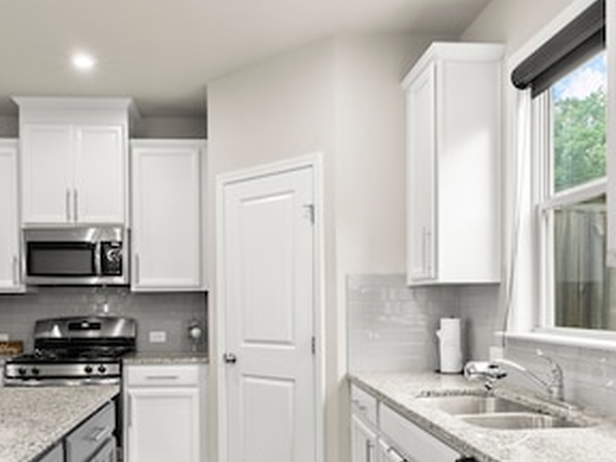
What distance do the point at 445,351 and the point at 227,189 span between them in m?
1.65

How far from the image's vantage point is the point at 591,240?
2.60m

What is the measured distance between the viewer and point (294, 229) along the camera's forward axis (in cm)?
370

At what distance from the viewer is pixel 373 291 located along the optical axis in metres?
3.54

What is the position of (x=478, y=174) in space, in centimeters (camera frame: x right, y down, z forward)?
(77, -24, 311)

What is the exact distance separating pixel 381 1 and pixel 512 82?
0.78m

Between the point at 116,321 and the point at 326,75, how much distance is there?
95.8 inches

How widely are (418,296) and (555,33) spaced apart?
4.84ft

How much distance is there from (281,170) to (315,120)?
333 mm

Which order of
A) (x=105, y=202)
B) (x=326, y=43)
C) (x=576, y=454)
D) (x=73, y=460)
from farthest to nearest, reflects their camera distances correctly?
1. (x=105, y=202)
2. (x=326, y=43)
3. (x=73, y=460)
4. (x=576, y=454)

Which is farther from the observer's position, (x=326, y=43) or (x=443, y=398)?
(x=326, y=43)

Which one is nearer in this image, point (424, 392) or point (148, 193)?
point (424, 392)

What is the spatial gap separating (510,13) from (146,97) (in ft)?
8.31

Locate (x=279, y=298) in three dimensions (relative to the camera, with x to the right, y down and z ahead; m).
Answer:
(-0.17, 0.40, 3.72)

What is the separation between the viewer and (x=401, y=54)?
371 cm

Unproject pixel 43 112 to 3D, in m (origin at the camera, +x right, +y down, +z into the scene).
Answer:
(-1.84, -0.81, 4.52)

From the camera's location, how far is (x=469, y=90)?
10.3 feet

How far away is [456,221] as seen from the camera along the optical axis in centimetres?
308

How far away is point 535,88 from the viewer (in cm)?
290

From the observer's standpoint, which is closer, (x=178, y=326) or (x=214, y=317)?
(x=214, y=317)

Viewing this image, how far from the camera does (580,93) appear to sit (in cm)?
267

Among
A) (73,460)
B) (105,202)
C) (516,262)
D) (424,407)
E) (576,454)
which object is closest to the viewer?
(576,454)

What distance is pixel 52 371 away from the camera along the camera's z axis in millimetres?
4046
